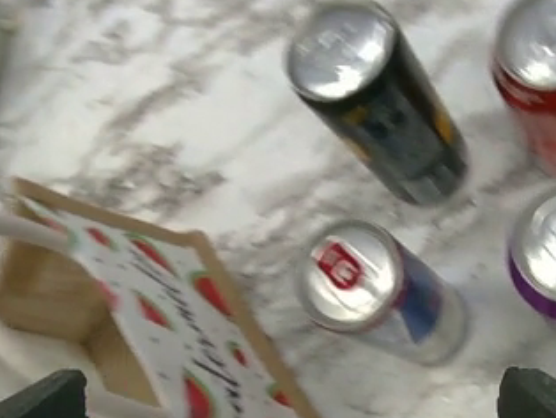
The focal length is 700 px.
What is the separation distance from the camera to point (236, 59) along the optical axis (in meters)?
0.559

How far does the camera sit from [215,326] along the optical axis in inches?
16.47

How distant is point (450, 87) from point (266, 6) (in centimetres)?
17.3

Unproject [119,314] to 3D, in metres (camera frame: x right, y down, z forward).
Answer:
(-0.076, 0.051, 0.339)

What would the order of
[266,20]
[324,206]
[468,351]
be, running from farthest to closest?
1. [266,20]
2. [324,206]
3. [468,351]

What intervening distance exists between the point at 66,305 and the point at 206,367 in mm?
137

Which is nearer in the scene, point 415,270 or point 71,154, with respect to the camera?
point 415,270

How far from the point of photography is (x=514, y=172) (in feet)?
1.396

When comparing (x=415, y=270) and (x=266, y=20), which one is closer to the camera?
(x=415, y=270)

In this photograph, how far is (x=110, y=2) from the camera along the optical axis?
2.127 ft

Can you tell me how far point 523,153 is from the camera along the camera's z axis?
0.427 meters

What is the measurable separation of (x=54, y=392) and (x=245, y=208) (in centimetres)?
38.4

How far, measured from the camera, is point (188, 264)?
462mm

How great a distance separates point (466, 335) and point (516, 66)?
164 millimetres

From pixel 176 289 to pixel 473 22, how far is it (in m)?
0.262

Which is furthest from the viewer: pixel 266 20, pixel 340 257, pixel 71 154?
pixel 71 154

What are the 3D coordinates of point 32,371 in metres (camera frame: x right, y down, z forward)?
(-0.086, 0.057, 0.244)

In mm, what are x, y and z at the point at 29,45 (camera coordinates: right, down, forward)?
(-230, -149, 684)

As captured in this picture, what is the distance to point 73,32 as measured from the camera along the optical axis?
0.659m

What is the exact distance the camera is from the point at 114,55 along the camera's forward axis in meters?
0.625

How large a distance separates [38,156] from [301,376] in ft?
1.075

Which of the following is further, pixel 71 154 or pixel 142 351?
pixel 71 154

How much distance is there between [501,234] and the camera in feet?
1.368
